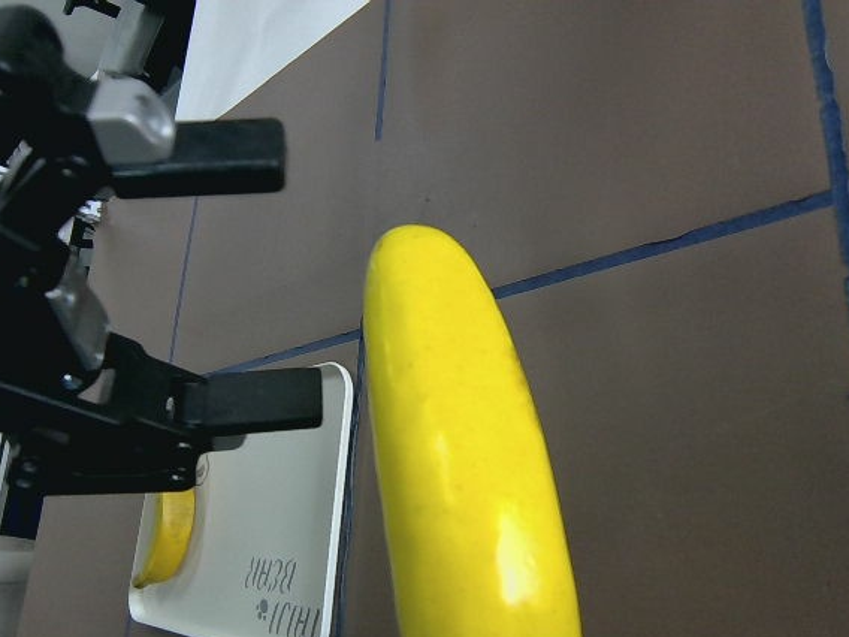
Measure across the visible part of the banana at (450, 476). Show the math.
Real size ≈ 3.5 cm
Edge pixels: (380, 487), (549, 463)
Apparent size = √((549 − 380)² + (487 − 463)²) = 171 px
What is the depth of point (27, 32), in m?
0.17
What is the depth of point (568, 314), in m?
0.49
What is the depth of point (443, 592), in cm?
12.5
